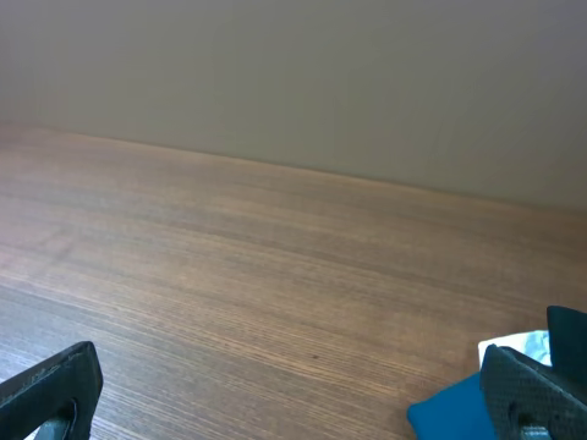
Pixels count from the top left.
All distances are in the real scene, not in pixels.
> Between the spot at <197, 158> and the spot at <137, 235>, what's the distance?
About 24.0 cm
> Between the spot at <163, 386> and the spot at <148, 210>, what's the distance?
About 27.6 cm
> Between the spot at <151, 392> and the spot at <230, 164>, what's the distance?
About 42.6 cm
> At what distance from the camera does the spot at <137, 235> appear?
About 46.5 cm
> Could you estimate how far the spot at <163, 386> is from the camera?
About 29.1 cm
